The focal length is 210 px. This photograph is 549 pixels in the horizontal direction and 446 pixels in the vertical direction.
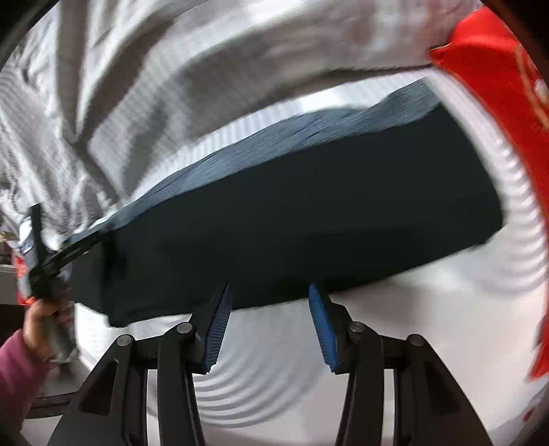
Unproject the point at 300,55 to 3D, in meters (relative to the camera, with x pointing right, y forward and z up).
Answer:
(0.031, 0.162, 0.186)

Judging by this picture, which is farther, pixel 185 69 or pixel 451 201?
pixel 185 69

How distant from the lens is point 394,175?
149mm

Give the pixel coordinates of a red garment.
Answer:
(497, 103)

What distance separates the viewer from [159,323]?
238mm

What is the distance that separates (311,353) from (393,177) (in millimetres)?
161

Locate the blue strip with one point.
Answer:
[274, 144]

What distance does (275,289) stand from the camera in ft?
0.57

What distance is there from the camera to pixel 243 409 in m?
0.16

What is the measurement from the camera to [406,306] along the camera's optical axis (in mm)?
128

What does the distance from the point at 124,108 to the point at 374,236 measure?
324mm

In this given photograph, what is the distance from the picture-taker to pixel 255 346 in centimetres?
17.5

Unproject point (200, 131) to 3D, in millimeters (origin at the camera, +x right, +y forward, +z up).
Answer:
(-102, 269, 147)

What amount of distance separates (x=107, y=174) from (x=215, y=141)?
24.3 centimetres

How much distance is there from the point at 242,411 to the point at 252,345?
0.280 feet

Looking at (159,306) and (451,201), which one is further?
(159,306)

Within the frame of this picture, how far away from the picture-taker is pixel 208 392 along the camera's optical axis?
0.593ft

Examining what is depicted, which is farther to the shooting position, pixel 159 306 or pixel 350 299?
pixel 159 306

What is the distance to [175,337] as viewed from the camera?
0.221ft

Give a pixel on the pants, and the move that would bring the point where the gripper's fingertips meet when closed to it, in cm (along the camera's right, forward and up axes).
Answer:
(291, 212), offset (1.7, 5.1, 5.4)
